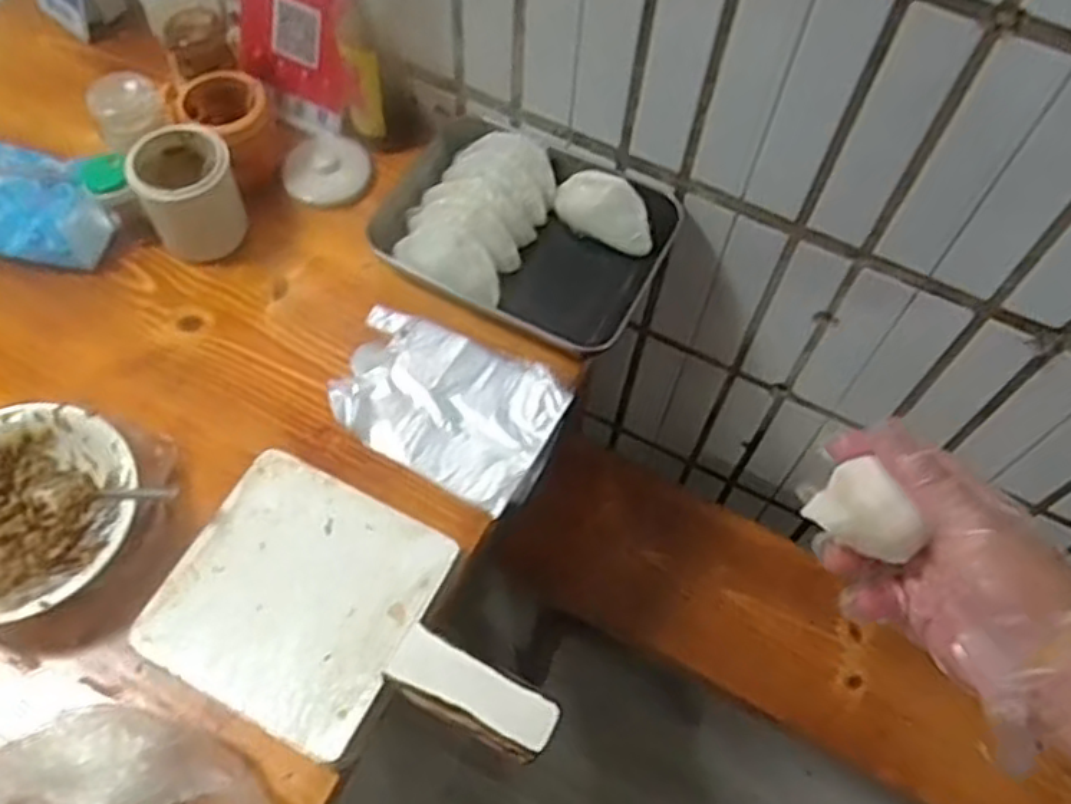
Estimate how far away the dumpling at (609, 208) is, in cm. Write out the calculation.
Opposite edges: (554, 198), (652, 243)
Physical size ≈ 10.3 cm
Size in the image = √((652 − 554)² + (243 − 198)²) = 108 px
Focal length ≈ 890 px
Distance from the camera = focal length × physical size ÷ size in the image = 890 × 10.3 ÷ 108 = 84.9 cm
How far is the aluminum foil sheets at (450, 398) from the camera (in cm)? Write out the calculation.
Opposite edges: (353, 353), (547, 461)
Physical size ≈ 19.3 cm
Size in the image = √((547 − 353)² + (461 − 353)²) = 222 px
Distance from the camera = focal length × physical size ÷ size in the image = 890 × 19.3 ÷ 222 = 77.4 cm
